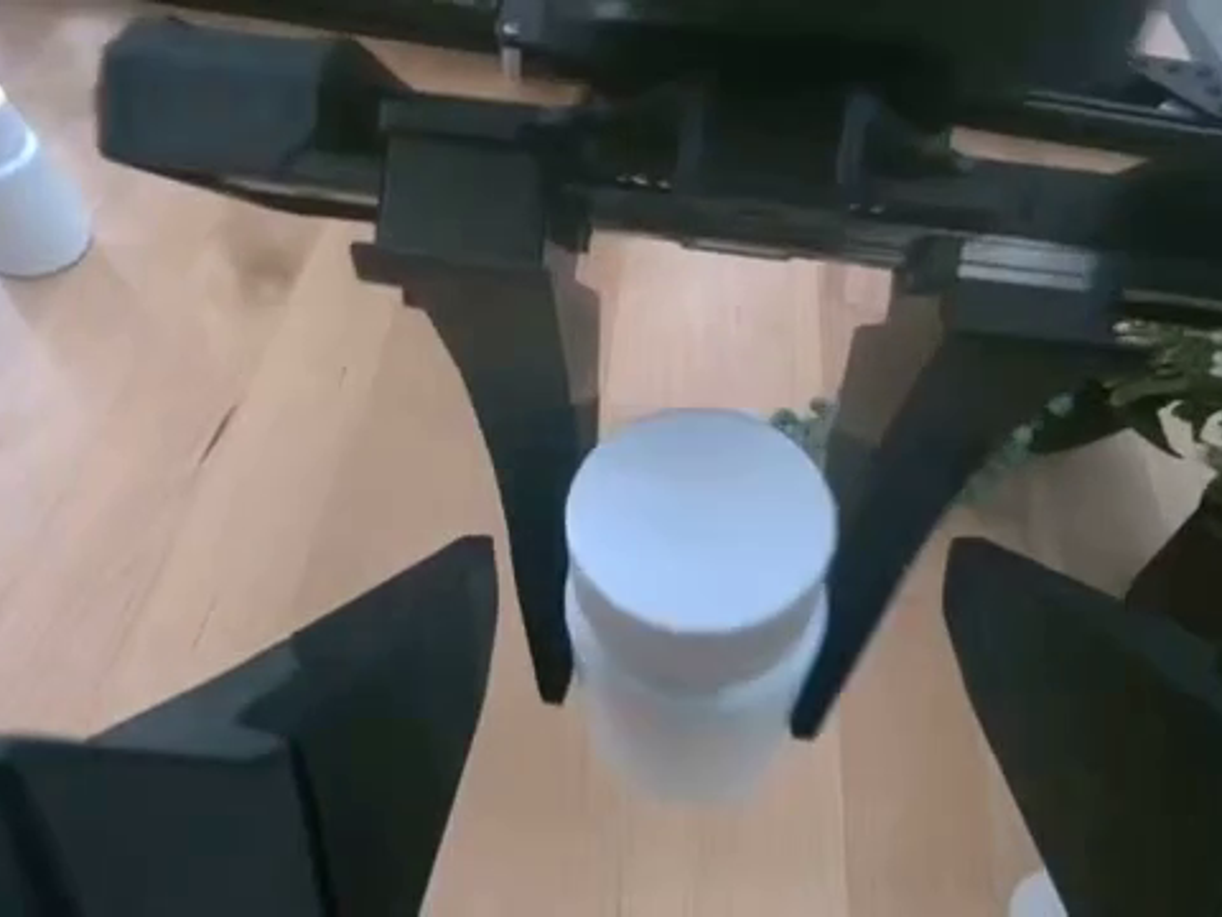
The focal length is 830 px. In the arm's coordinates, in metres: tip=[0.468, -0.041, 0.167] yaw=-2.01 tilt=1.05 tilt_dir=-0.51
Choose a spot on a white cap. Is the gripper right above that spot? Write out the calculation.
White cap: at (701, 500)
Going straight down, the gripper lands at: (716, 599)
Error right in the picture ≈ -0.003 m
Error up in the picture ≈ 0.013 m
Picture right, in the arm's axes = (cos(yaw), sin(yaw)) = (cos(-2.01), sin(-2.01)) = (-0.425, -0.905)
Picture up, in the arm's axes = (-sin(yaw), cos(yaw)) = (0.905, -0.425)
Move = error right × picture right + error up × picture up = -0.003 × (-0.425, -0.905) + 0.013 × (0.905, -0.425) = (0.013, -0.003) m
Target = tip + move = (0.468, -0.041) + (0.013, -0.003) = (0.481, -0.044) m
Length of the move = √(0.013² + (-0.003)²) = 0.013 m
Lined up (within 0.02 m)? 0.013 < 0.02, so yes
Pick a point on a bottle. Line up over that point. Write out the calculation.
Bottle: at (11, 199)
Going straight down, the gripper lands at: (716, 599)
Error right in the picture ≈ -0.244 m
Error up in the picture ≈ 0.226 m
Picture right, in the arm's axes = (cos(yaw), sin(yaw)) = (cos(-2.01), sin(-2.01)) = (-0.425, -0.905)
Picture up, in the arm's axes = (-sin(yaw), cos(yaw)) = (0.905, -0.425)
Move = error right × picture right + error up × picture up = -0.244 × (-0.425, -0.905) + 0.226 × (0.905, -0.425) = (0.308, 0.125) m
Target = tip + move = (0.468, -0.041) + (0.308, 0.125) = (0.776, 0.084) m
Length of the move = √(0.308² + 0.125²) = 0.332 m
Lined up to begin with (within 0.02 m)? 0.332 ≥ 0.02, so no
